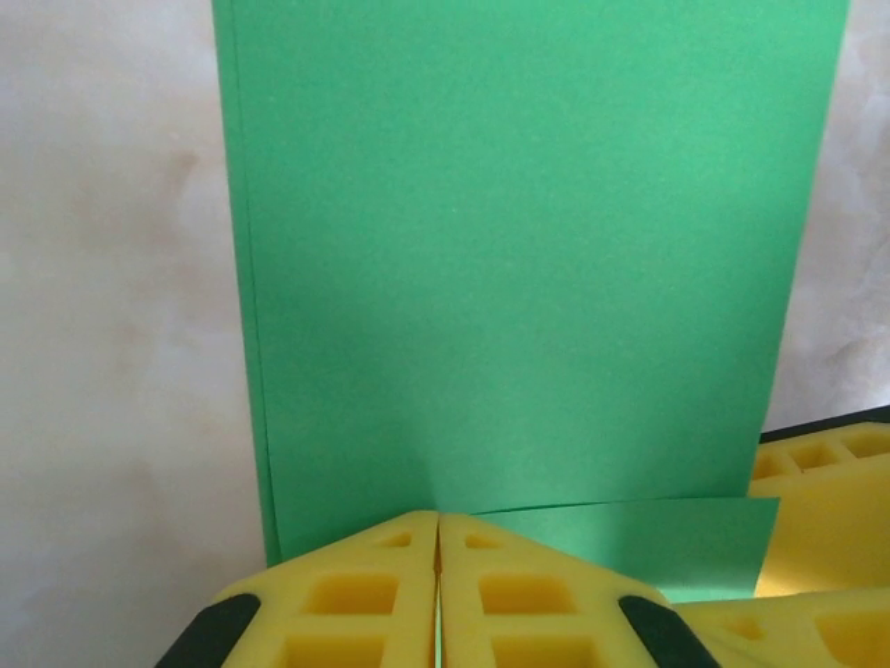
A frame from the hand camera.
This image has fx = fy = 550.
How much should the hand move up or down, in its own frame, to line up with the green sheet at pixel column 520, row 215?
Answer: up 53 mm
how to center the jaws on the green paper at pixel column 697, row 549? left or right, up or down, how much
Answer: right 51 mm and down 13 mm
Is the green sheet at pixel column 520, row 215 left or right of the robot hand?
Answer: right
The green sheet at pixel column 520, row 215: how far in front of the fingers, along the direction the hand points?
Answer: approx. 11 mm
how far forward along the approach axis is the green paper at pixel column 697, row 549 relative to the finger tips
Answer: approx. 10 mm
